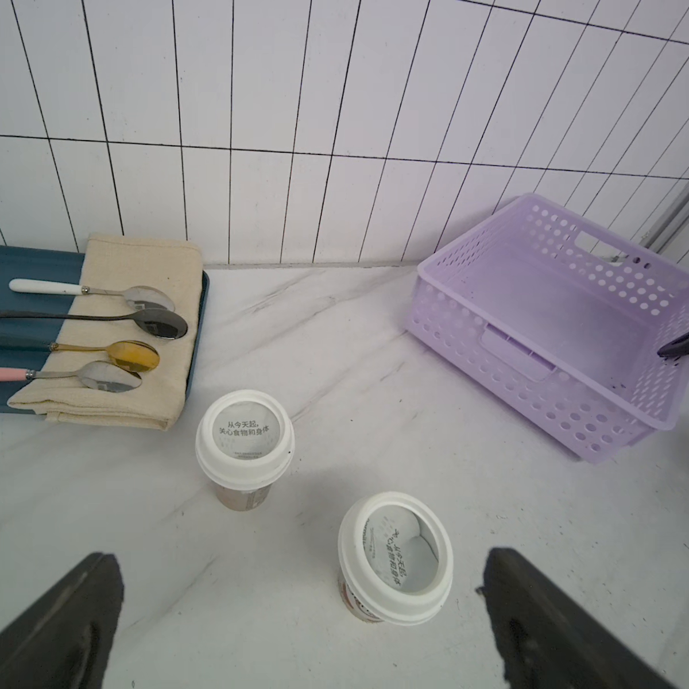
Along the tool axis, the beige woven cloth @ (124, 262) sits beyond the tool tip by 39.0 centimeters.
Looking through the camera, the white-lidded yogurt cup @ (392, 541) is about 24.4 centimeters away.
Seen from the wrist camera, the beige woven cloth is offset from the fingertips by 19.5 centimeters to the left.
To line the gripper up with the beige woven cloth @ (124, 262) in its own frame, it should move 19.5 centimeters to the left and 3.6 centimeters down.
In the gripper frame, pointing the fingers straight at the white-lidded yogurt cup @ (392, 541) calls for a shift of 6.5 centimeters to the right and 12.6 centimeters down.
